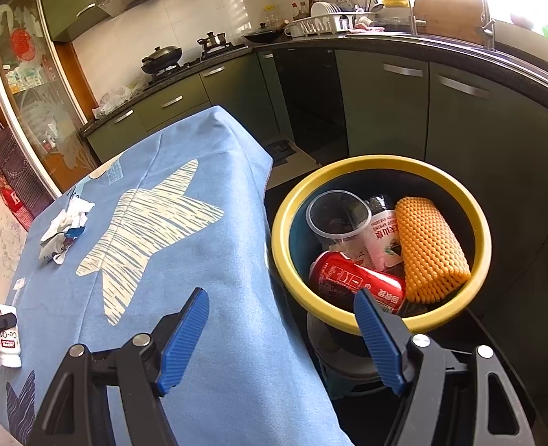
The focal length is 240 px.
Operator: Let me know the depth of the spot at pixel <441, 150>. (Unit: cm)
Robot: 48.8
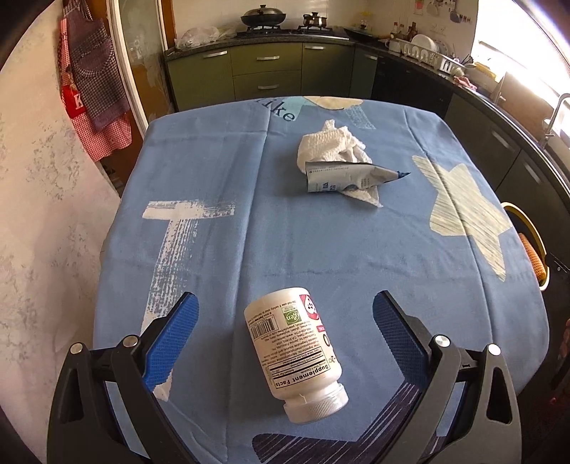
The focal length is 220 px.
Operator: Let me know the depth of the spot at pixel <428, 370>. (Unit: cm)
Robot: 5.4
